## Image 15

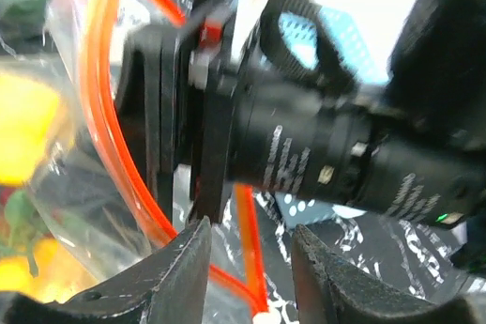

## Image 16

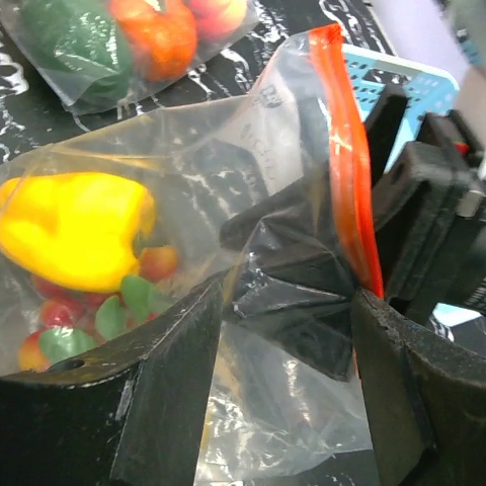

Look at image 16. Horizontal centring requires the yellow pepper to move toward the right.
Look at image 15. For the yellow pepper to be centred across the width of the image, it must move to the right.
